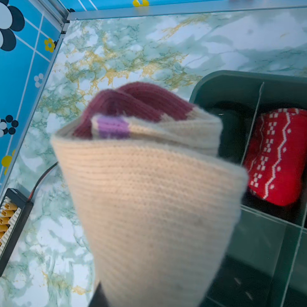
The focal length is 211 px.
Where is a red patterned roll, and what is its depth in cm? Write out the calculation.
Location: (278, 157)
Opposite edges: (265, 200), (290, 107)
Size in the image = sqrt((290 - 265)^2 + (200 - 107)^2) = 96 px
True size: about 9.0 cm
Depth = focal length * true size / size in the image = 211 * 9.0 / 96 = 19.8 cm
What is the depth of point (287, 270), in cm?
18.6
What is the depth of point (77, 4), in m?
0.51
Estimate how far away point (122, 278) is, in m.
0.06
